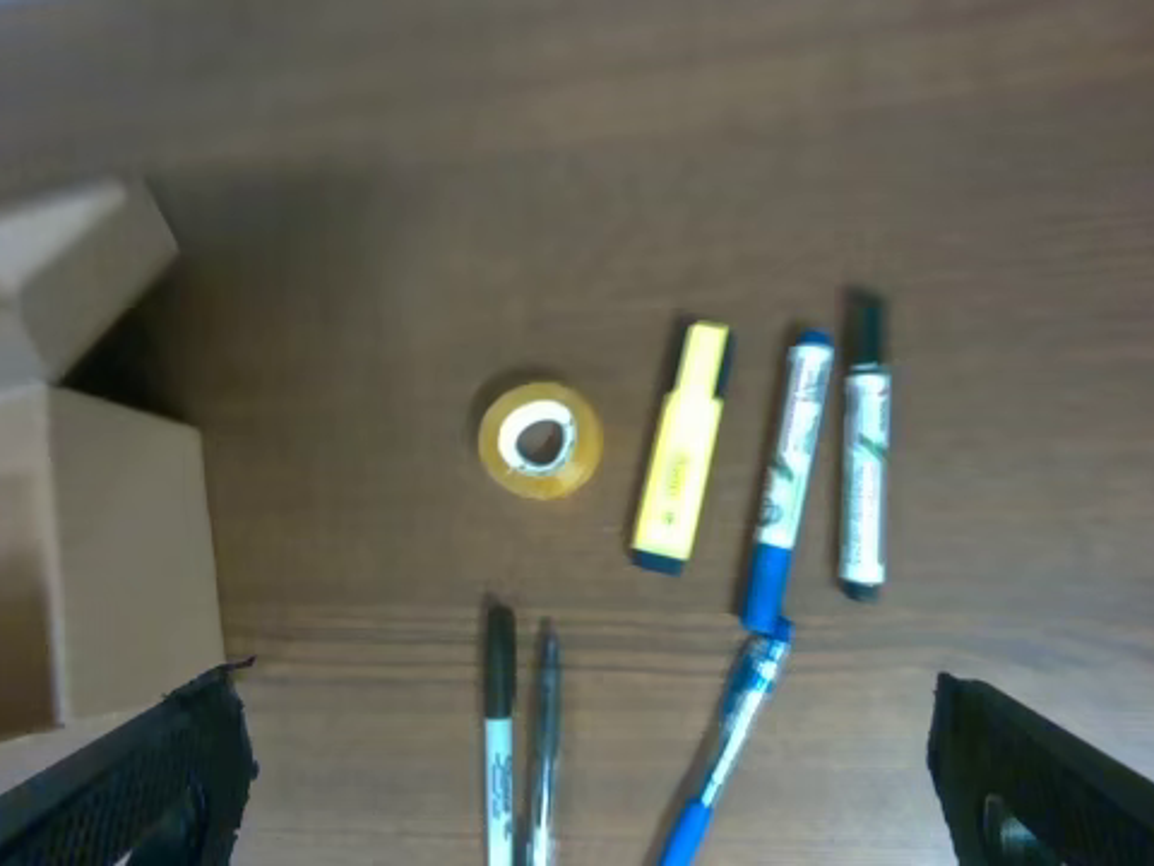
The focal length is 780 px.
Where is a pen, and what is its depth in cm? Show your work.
Pixel: (813, 347)
Edge pixels: (759, 630), (815, 332)
Size in pixels = √((815 - 759)² + (630 - 332)²) = 303 px
True size ≈ 13.7 cm
Distance from the camera = focal length · true size / size in pixels = 780 · 13.7 / 303 = 35.3 cm
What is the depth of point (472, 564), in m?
0.378
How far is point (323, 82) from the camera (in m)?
0.435
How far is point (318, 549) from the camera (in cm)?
39.0
